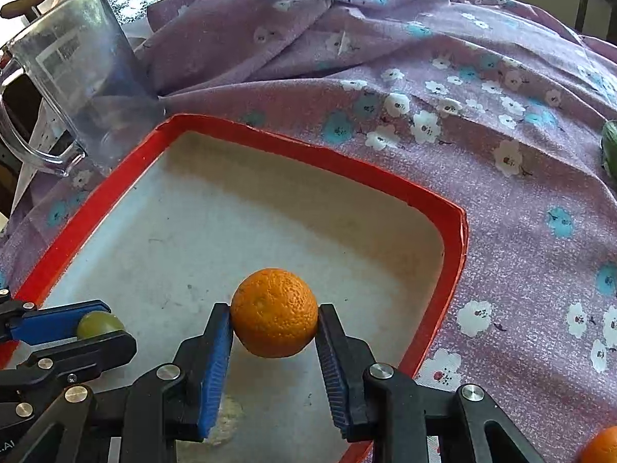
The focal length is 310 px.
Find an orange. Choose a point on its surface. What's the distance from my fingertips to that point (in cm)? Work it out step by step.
Where the fingertips would meet: at (272, 318), depth: about 12.9 cm
Orange: at (275, 312), depth: about 10.7 cm
Ahead = object depth - fingertip depth = 10.7 - 12.9 = -2.2 cm
Right of the fingertips: about 0.1 cm
Down from the fingertips: about -0.8 cm
Straight-line distance = sqrt(ahead^2 + right^2 + down^2) = sqrt((-2.2)^2 + 0.1^2 + (-0.8)^2) = 2.3 cm
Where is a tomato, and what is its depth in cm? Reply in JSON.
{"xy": [94, 323], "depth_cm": 13.7}
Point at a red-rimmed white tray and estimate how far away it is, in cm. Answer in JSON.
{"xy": [213, 201], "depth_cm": 19.4}
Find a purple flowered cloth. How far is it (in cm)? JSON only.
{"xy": [479, 100], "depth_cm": 20.4}
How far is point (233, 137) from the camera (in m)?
0.20
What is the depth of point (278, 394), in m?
0.13
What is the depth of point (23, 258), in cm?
22.0
